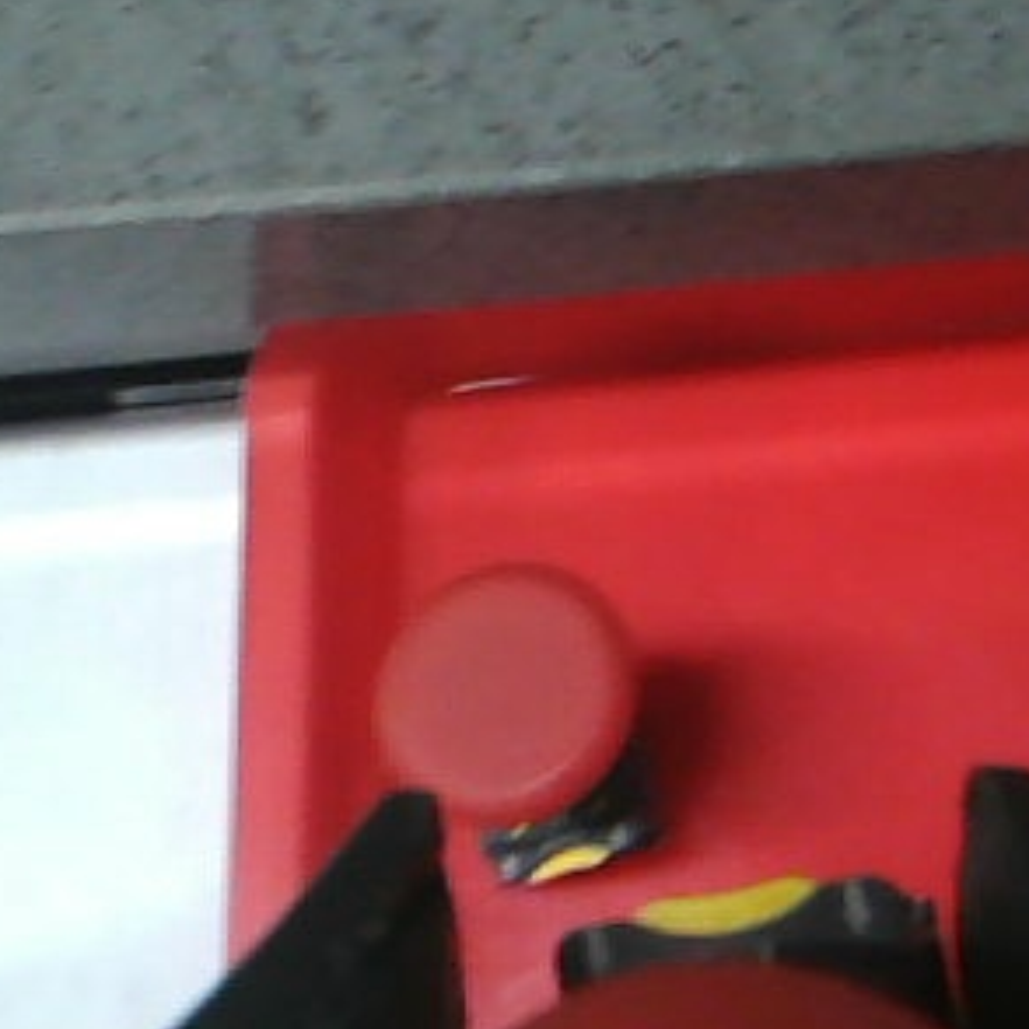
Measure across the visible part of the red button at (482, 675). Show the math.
Real size ≈ 3.6 cm
Opposite edges: (402, 633), (618, 748)
Apparent size = √((618 - 402)² + (748 - 633)²) = 245 px
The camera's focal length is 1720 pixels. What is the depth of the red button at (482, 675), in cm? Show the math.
Distance = focal length × real size / apparent size = 1720 × 3.6 / 245 = 25.3 cm
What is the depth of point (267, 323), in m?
0.30
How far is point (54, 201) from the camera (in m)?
0.27
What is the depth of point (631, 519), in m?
0.34
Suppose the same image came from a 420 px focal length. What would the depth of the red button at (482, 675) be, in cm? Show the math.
Distance = focal length × real size / apparent size = 420 × 3.6 / 245 = 6.2 cm
